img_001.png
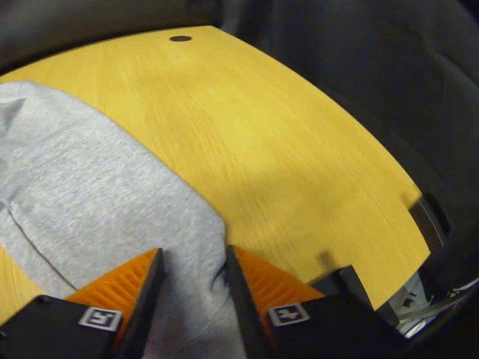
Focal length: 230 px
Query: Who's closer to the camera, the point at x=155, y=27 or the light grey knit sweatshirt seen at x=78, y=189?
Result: light grey knit sweatshirt seen at x=78, y=189
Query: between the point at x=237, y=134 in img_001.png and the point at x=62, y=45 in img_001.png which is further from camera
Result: point at x=62, y=45 in img_001.png
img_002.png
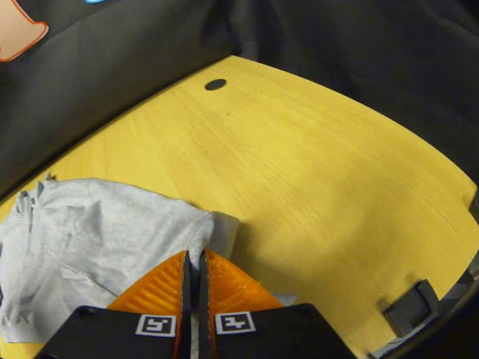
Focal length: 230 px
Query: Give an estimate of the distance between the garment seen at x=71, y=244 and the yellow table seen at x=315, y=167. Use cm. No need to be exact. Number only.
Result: 40
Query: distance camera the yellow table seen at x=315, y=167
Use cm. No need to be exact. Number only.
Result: 29
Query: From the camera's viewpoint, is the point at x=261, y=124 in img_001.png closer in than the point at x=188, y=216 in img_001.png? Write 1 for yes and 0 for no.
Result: 0
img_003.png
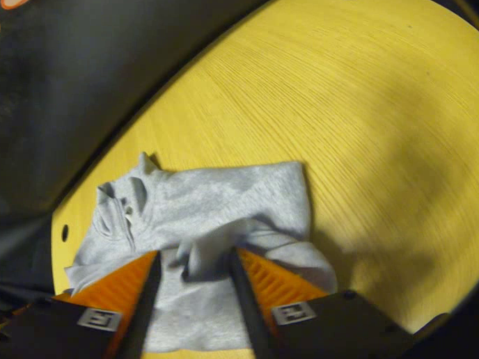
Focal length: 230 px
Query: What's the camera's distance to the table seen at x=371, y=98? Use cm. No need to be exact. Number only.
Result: 20
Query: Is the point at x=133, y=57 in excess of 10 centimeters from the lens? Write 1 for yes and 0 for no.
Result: 1
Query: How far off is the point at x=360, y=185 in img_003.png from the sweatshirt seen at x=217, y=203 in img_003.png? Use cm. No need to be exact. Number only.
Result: 15
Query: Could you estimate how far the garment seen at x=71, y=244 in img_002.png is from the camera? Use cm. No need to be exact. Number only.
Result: 28
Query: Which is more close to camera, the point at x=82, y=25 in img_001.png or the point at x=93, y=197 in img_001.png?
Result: point at x=93, y=197 in img_001.png
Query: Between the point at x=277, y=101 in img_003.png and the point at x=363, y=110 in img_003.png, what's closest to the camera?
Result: point at x=363, y=110 in img_003.png
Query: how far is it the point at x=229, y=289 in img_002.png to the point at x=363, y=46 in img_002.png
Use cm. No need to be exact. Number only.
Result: 79
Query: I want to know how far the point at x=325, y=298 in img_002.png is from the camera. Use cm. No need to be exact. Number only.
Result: 19
